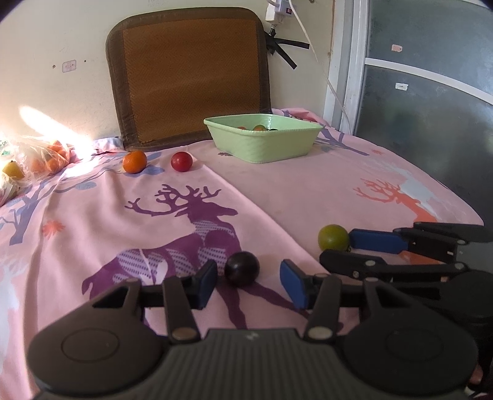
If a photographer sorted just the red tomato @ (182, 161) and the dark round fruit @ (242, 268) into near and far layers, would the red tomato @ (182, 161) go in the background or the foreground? the background
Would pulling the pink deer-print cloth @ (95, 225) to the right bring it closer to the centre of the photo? yes
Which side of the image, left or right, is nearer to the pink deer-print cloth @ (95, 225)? left
